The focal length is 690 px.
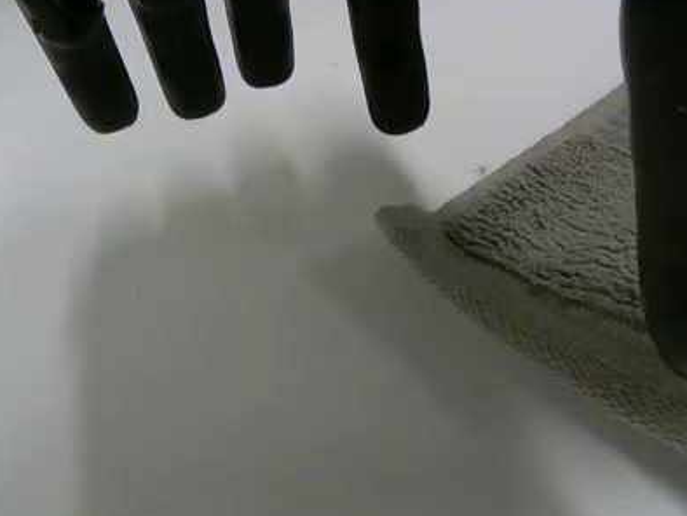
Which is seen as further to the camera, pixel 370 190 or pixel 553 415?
pixel 370 190

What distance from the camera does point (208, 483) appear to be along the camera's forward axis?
0.434 ft

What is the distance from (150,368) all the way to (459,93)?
12.9 centimetres

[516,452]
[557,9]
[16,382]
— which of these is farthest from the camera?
[557,9]

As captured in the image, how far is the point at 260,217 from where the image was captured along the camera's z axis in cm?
19.1

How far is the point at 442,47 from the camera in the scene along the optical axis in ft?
0.821

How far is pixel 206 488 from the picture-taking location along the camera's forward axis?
131 millimetres

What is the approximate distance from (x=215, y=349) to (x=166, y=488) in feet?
0.112

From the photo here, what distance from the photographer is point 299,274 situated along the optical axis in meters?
0.169

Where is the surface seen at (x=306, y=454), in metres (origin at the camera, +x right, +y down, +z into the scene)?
(-0.007, 0.038, 0.132)

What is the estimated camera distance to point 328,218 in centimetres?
18.3

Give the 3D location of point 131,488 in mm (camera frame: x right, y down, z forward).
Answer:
(-41, 45, 135)

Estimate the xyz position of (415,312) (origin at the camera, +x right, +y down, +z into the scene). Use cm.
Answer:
(1.6, 1.2, 15.1)

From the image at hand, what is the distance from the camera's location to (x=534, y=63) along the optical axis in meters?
0.224

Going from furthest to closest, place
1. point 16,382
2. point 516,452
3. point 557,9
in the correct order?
point 557,9 → point 16,382 → point 516,452

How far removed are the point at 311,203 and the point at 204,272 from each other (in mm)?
35

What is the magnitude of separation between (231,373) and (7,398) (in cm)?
5.6

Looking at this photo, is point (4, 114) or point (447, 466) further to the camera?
point (4, 114)

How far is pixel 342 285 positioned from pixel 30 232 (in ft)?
0.359

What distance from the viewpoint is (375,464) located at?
0.127 m

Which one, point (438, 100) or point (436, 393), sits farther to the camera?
point (438, 100)

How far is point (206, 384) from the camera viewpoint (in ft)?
0.494

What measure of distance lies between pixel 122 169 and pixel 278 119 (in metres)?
0.053
